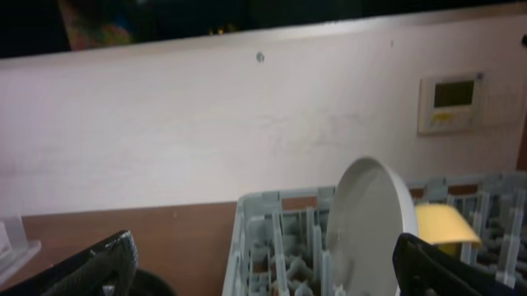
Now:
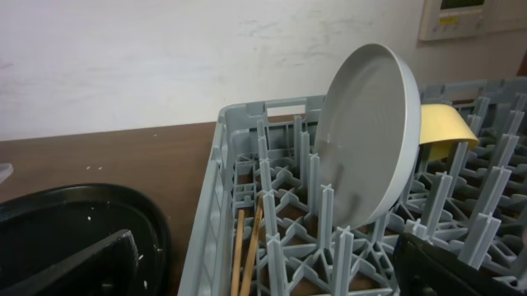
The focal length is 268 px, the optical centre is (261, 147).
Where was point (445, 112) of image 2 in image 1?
[444, 213]
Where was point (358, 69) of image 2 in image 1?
[362, 173]
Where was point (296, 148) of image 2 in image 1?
[309, 238]
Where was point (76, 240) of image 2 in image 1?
out of view
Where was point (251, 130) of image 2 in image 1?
[266, 217]
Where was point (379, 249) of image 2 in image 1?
out of view
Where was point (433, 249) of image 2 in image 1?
on the gripper
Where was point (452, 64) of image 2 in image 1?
[453, 152]
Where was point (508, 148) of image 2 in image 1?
[511, 252]
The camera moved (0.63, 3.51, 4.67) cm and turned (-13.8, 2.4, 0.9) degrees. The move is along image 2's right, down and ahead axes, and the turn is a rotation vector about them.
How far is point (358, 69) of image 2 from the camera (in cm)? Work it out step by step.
In image 1: (362, 173)
Lens distortion: small
With the camera's turn undone = (362, 173) rotated by (13.8, -2.4, -0.9) degrees = (350, 107)
Shift in y = 107 - 69 = 38 px
Pixels from centre = 107 - 147 = -40 px
Depth = (focal length × move down - pixels from centre × move ahead) / shift = (268 × 3.51 - (-40) × 4.67) / 38 = (940.68 - (-186.8)) / 38 = 1127.48 / 38 = 29.7 cm
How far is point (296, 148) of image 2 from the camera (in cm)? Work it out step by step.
In image 1: (309, 238)
Lens distortion: small
With the camera's turn undone = (309, 238) rotated by (13.8, -2.4, -0.9) degrees = (296, 169)
Shift in y = 169 - 148 = 21 px
Pixels from centre = 169 - 147 = 22 px
Depth = (focal length × move down - pixels from centre × move ahead) / shift = (268 × 3.51 - 22 × 4.67) / 21 = (940.68 - 102.74) / 21 = 837.94 / 21 = 39.9 cm
